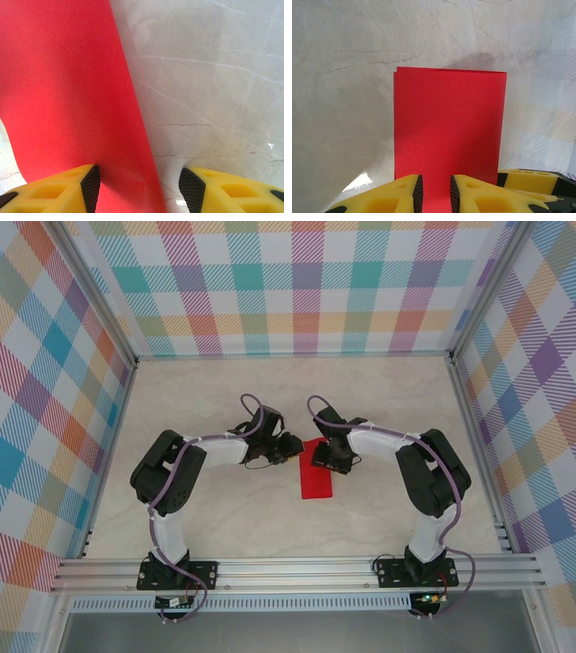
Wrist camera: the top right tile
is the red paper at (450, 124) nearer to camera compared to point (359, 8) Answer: No
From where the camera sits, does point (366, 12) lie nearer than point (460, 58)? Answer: Yes
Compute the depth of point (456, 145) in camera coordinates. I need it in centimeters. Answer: Its depth is about 13.2 centimetres.
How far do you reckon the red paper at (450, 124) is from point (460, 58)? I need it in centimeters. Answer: I get 4.3 centimetres.
